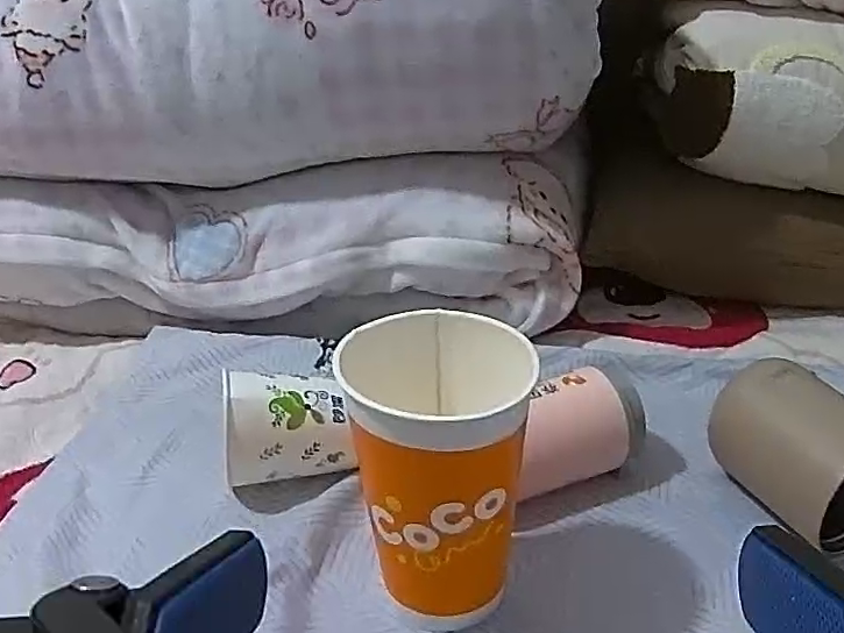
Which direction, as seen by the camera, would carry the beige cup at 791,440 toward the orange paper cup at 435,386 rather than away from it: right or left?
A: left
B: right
A: left
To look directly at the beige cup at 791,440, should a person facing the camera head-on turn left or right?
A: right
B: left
B: left
